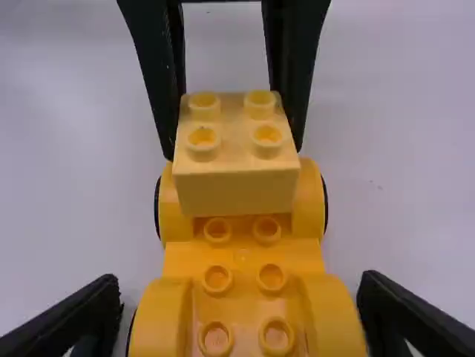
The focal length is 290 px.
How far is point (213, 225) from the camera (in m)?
0.098
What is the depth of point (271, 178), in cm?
7.5
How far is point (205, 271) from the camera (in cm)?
8.6
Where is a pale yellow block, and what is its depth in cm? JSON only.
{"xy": [236, 163], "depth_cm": 7.4}
